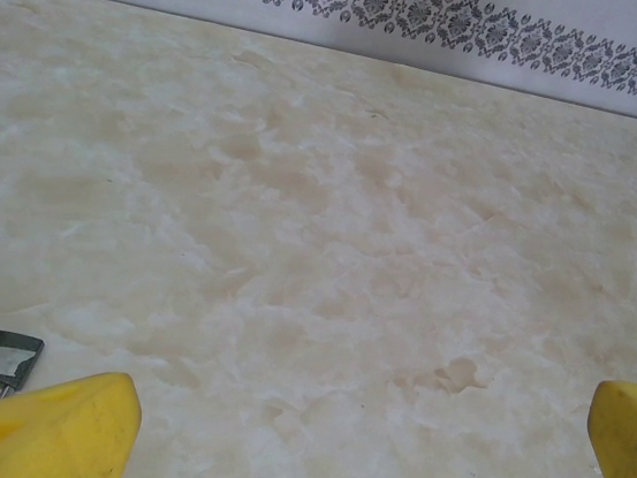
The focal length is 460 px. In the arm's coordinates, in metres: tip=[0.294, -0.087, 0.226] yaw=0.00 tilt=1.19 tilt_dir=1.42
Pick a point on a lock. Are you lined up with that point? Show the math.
Lock: at (17, 356)
Spot straight below the gripper: below the image
Error right in the image ≈ -0.132 m
Error up in the image ≈ 0.077 m
Image right, in the arm's axes = (cos(yaw), sin(yaw)) = (cos(0.00), sin(0.00)) = (1.000, 0.000)
Image up, in the arm's axes = (-sin(yaw), cos(yaw)) = (0.000, 1.000)
Move = error right · image right + error up · image up = -0.132 · (1.000, 0.000) + 0.077 · (0.000, 1.000) = (-0.132, 0.077) m
New position = tip + move = (0.294, -0.087) + (-0.132, 0.077) = (0.162, -0.010) m
Distance to move = √((-0.132)² + 0.077²) = 0.153 m
Lined up (within 0.02 m)? 0.153 ≥ 0.02, so no
